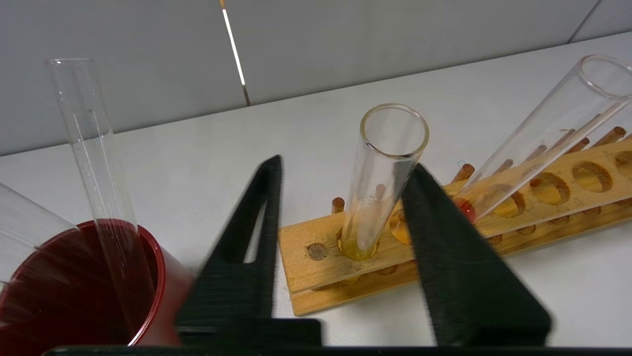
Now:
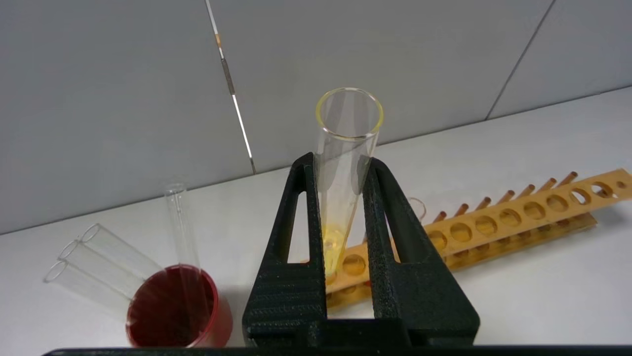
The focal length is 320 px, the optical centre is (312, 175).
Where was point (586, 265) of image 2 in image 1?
out of view
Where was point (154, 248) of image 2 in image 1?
[96, 200]
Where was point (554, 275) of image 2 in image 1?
out of view
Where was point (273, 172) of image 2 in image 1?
[273, 103]
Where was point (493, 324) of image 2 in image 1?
[615, 329]
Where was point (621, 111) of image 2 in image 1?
out of view
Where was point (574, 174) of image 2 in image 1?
out of view
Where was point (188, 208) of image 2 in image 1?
[150, 147]
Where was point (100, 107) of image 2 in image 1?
out of view
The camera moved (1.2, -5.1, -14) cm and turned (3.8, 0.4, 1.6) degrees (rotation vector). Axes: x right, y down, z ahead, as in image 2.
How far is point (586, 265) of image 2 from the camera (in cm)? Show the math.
In image 1: out of view, so can't triangulate
Depth by eye ≈ 39.8 cm
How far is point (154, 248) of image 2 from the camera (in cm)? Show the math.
In image 1: (96, 200)
Lens distortion: small
Corrected for the turn = (96, 200) rotated by (-3.8, -0.4, -1.6) degrees = (92, 228)
Shift in x = 92 − 154 = -62 px
Pixels from centre = 92 − 312 = -220 px
Depth = (focal length × move right − pixels from centre × move ahead) / shift = (320 × 1.2 − (-220) × (-14)) / (-62) = (384 − 3080) / (-62) = -2696 / (-62) = 43.5 cm
